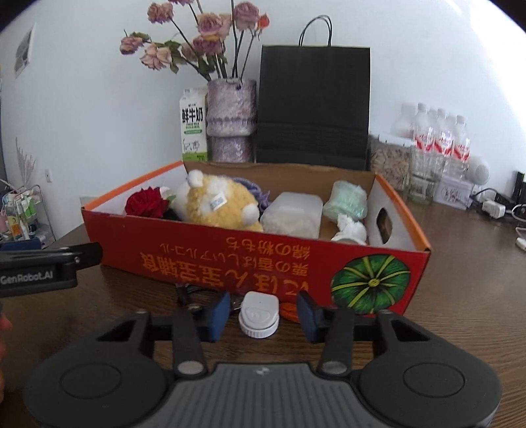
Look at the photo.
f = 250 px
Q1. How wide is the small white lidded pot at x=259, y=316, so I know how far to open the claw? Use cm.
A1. 2.9 centimeters

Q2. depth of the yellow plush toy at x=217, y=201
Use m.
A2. 0.173 meters

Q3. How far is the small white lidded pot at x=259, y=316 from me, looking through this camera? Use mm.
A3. 162 millimeters

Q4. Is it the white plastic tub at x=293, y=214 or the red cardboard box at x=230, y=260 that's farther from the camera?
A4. the white plastic tub

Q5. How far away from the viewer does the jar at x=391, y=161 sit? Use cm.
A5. 48.5 centimeters

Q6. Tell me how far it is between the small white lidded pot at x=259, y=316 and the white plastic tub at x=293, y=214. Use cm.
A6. 13.8 centimeters

